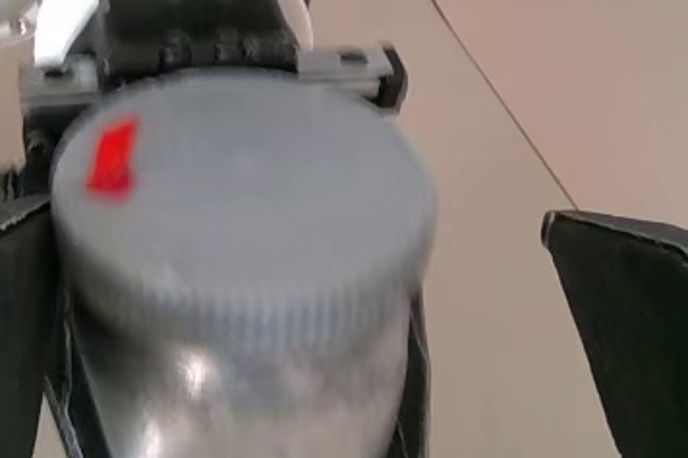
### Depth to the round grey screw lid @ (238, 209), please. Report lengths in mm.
approximately 86 mm

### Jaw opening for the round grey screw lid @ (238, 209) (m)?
approximately 0.044 m

